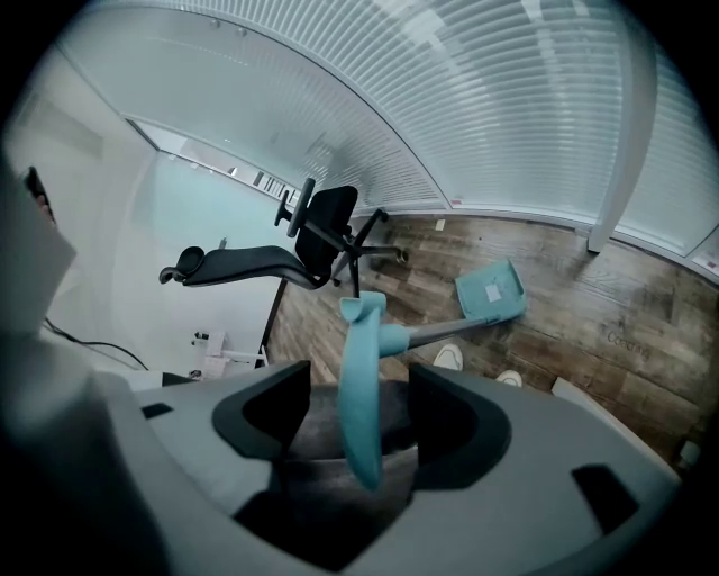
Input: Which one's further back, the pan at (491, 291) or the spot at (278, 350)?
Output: I'd go with the spot at (278, 350).
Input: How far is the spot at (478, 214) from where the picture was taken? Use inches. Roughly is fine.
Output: I'd say 26 in.
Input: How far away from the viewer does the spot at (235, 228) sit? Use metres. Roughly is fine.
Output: Approximately 1.68 m.
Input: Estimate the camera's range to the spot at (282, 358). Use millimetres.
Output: I'd estimate 1762 mm.
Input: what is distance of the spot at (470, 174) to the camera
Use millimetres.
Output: 500 mm or so.
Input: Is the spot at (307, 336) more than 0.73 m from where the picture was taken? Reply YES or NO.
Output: YES
